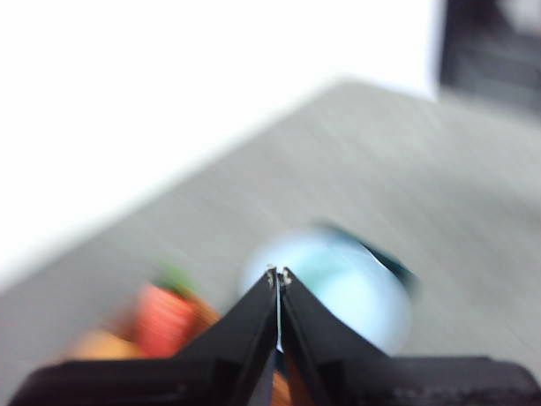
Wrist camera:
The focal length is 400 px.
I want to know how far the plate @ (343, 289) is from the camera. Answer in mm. 593 mm
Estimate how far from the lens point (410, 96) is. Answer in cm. 100.5 cm
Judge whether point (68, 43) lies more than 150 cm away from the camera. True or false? False
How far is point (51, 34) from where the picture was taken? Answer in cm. 57.9 cm
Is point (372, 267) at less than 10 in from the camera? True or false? False
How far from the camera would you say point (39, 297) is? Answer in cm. 66.0 cm
